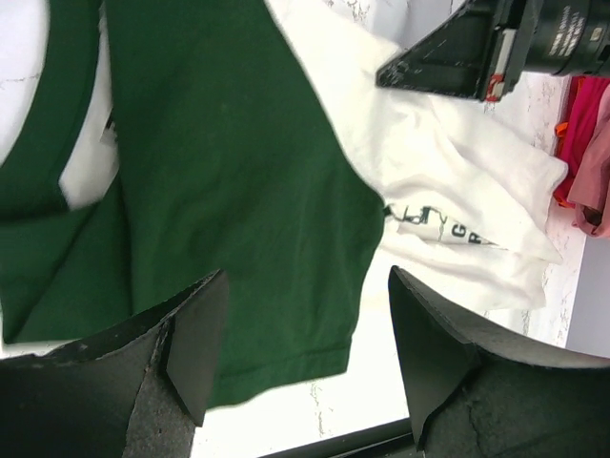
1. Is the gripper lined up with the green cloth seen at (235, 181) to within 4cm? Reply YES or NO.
NO.
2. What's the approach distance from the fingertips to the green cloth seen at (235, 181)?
About 4.0in along the axis.
